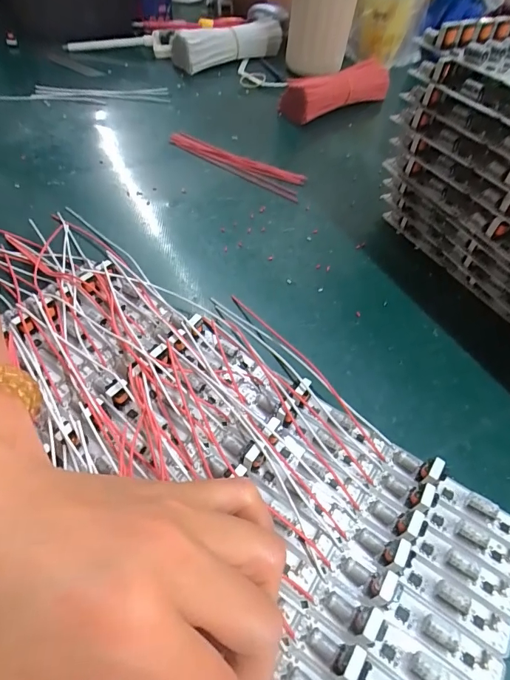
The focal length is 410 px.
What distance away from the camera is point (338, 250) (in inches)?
12.17

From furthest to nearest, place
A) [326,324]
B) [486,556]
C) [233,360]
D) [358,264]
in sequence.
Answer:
[358,264], [326,324], [233,360], [486,556]

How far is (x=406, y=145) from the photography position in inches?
10.52

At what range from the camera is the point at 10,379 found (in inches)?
6.66

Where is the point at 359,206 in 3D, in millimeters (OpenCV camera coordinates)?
(87, -111, 344)

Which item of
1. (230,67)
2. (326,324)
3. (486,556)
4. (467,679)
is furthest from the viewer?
(230,67)

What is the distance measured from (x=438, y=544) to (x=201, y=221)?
0.264 m

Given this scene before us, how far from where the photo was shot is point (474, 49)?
0.717 feet

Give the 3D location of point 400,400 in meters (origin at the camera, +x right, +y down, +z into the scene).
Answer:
(0.083, 0.034, 0.236)

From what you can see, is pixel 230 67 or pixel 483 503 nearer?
pixel 483 503

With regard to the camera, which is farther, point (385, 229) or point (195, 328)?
point (385, 229)

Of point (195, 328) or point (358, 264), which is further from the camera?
point (358, 264)

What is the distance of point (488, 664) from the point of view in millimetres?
161

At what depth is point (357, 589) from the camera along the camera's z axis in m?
0.174

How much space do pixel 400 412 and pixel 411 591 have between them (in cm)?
8.7

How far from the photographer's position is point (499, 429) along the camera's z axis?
0.738 feet

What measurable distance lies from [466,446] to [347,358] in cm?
7.8

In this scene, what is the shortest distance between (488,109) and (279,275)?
0.496 feet

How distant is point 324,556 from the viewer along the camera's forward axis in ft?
0.594

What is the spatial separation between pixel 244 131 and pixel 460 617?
20.50 inches

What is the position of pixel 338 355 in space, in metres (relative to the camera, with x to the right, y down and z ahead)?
(0.051, 0.010, 0.250)

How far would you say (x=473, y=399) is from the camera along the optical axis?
0.237 metres

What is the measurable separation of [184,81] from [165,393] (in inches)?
17.01
